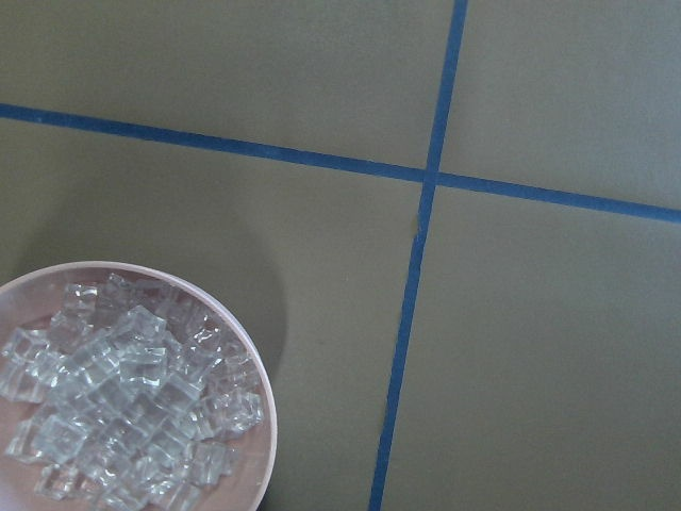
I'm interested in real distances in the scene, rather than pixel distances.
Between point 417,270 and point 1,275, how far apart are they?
31.3 centimetres

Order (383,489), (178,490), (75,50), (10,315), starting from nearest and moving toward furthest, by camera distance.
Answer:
(10,315)
(178,490)
(75,50)
(383,489)

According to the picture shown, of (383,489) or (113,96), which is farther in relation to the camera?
(383,489)

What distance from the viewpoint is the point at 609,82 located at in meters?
0.38

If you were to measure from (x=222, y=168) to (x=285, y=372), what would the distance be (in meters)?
0.16

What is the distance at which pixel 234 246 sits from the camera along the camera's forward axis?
1.222ft

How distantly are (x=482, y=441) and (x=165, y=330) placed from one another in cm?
26.3

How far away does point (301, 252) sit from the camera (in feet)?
1.23

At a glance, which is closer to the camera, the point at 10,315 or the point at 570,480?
the point at 10,315

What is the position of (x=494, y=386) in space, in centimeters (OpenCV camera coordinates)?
(12.3, 10.7, 39.6)

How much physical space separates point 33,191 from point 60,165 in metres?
0.03

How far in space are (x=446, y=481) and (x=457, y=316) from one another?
0.14 m

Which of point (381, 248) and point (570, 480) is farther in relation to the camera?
point (570, 480)

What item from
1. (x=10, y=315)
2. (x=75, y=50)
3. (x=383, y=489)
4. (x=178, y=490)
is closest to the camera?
(x=10, y=315)

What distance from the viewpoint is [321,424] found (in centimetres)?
39.0

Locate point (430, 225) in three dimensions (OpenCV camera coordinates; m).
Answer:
(0.068, -0.022, 0.380)

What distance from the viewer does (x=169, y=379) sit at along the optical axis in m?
0.31

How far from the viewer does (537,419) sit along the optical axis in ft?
1.31

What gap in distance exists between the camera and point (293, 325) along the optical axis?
381 millimetres

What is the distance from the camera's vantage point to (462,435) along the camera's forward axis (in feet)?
1.31

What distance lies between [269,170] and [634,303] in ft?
1.01

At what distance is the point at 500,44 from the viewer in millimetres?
369

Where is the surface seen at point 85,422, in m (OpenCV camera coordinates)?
(-0.165, 0.108, 0.317)
